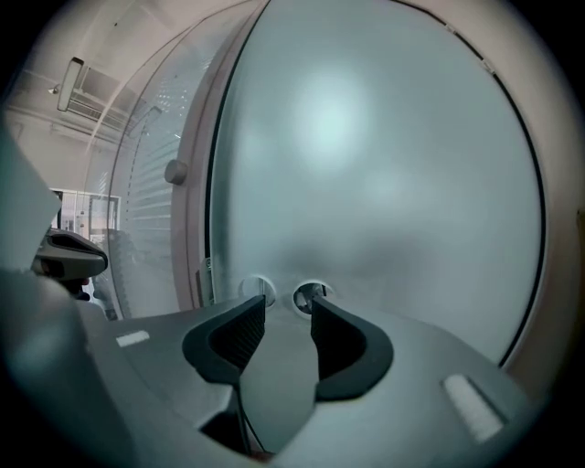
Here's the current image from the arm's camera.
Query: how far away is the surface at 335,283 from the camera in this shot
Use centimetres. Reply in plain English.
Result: I'd say 14.1 cm.
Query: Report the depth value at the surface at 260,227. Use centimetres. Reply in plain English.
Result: Looks like 15.0 cm.
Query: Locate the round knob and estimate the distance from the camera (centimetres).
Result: 175,171, 13.9 cm
